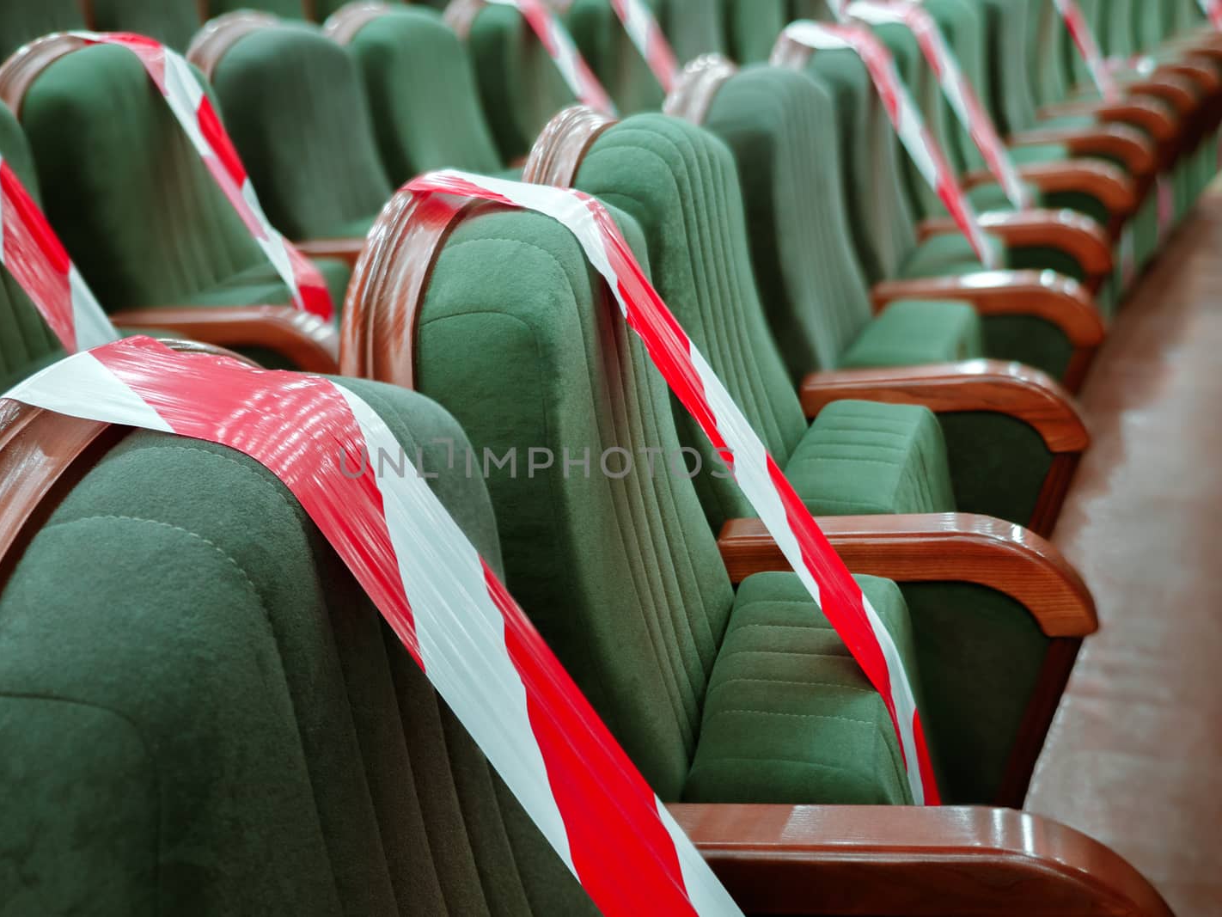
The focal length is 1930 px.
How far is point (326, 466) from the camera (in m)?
1.186
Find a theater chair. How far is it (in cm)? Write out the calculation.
Pixel: (665, 543)
Edge pixels: (363, 268), (1023, 779)
Span in the image = sqrt((1023 - 363)**2 + (779 - 268)**2) = 835 px
True span ~ 70.6 cm
Depth = focal length * true span / span in the image = 1930 * 70.6 / 835 = 163.2 cm
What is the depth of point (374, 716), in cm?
120.7
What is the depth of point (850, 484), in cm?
207.6
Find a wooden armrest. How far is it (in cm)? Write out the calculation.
Pixel: (937, 559)
Edge pixels: (722, 527), (1088, 587)
Span in the image = sqrt((1088 - 722)**2 + (587 - 527)**2) = 371 px
True span ~ 36.9 cm
Depth = focal length * true span / span in the image = 1930 * 36.9 / 371 = 192.0 cm
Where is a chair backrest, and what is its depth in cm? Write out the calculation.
Pixel: (571, 407)
Edge pixels: (430, 201), (682, 786)
Span in the image = sqrt((682 - 430)**2 + (786 - 201)**2) = 637 px
True span ~ 51.0 cm
Depth = focal length * true span / span in the image = 1930 * 51.0 / 637 = 154.5 cm
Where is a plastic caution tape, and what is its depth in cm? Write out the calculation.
Pixel: (724, 440)
Edge pixels: (449, 171), (933, 803)
Span in the image = sqrt((933 - 449)**2 + (803 - 171)**2) = 796 px
True span ~ 70.1 cm
Depth = focal length * true span / span in the image = 1930 * 70.1 / 796 = 170.0 cm
